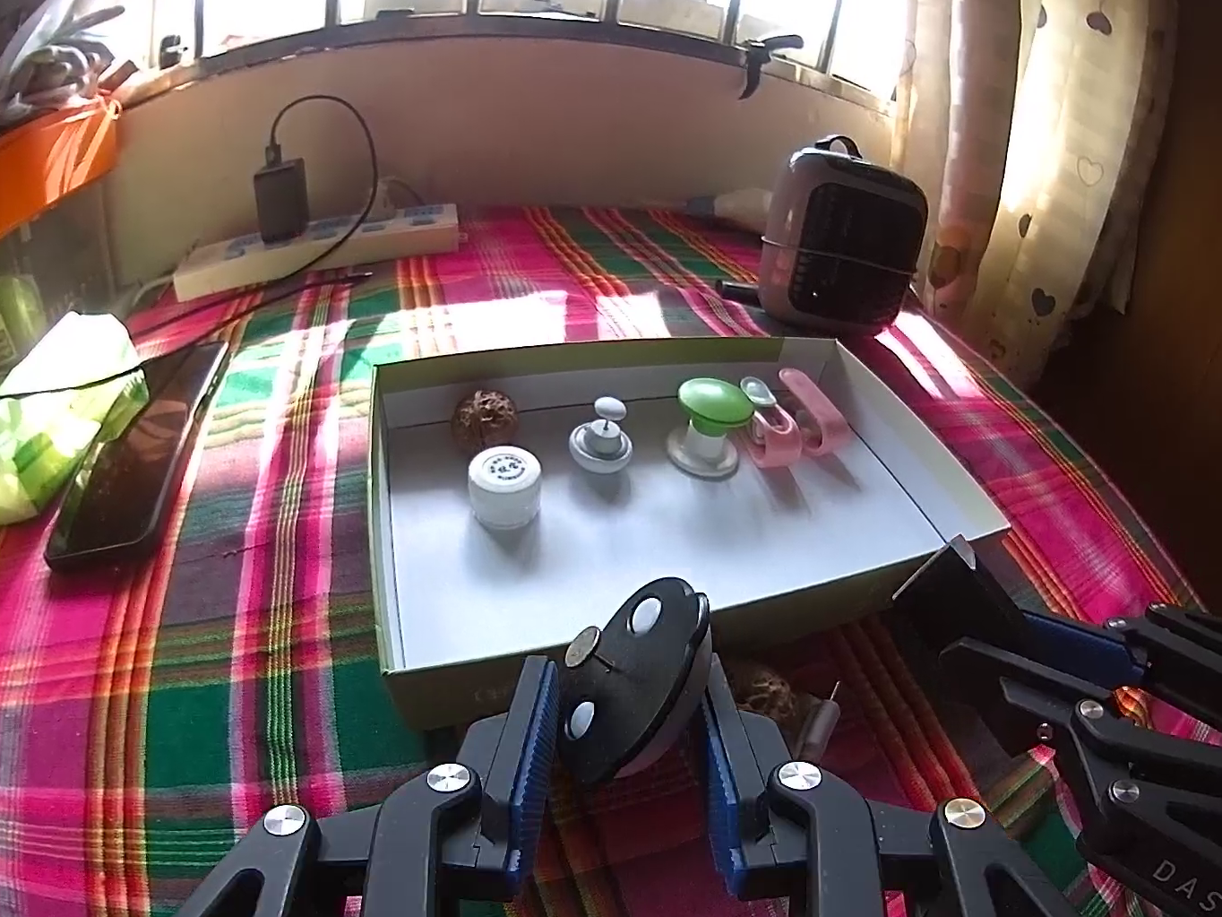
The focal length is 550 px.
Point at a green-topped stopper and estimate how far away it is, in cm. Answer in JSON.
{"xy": [710, 422], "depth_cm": 21.9}
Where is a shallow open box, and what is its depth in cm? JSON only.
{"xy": [406, 602], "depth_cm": 17.5}
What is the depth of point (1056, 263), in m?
0.616
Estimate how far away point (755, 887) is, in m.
0.065
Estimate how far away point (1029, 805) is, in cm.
14.5
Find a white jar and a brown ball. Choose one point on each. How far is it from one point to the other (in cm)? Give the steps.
White jar: pixel (504, 488), depth ≈ 19.2 cm
Brown ball: pixel (485, 412), depth ≈ 21.4 cm
Offset across the image ≈ 3.5 cm
Depth offset = 21.4 − 19.2 = 2.2 cm
Straight-line distance = √(offset across the image² + depth offset²) = √(3.5² + 2.2²) = 4.1 cm
